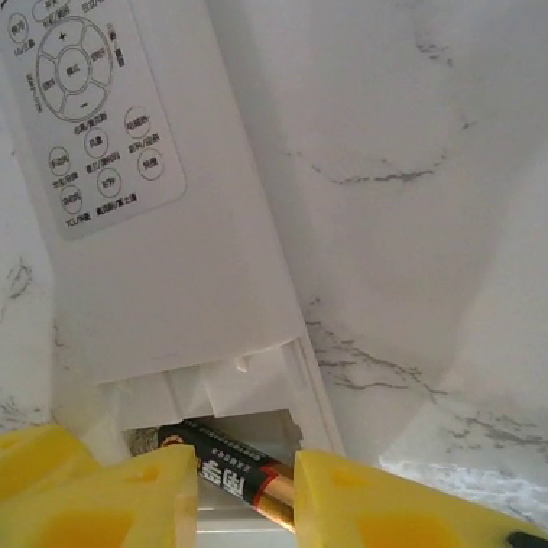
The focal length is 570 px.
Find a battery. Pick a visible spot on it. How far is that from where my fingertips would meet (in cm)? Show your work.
Where the fingertips would meet: at (246, 476), depth ≈ 9.3 cm
Battery: at (240, 469), depth ≈ 11.3 cm
Forward = object depth − fingertip depth = 11.3 − 9.3 = 2.0 cm
Right of the fingertips ≈ -0.1 cm
Down from the fingertips ≈ 0.6 cm
Distance = √(forward² + right² + down²) = √(2.0² + (-0.1)² + 0.6²) = 2.1 cm
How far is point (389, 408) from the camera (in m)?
0.115
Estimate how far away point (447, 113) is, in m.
0.101
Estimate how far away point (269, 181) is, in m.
0.120
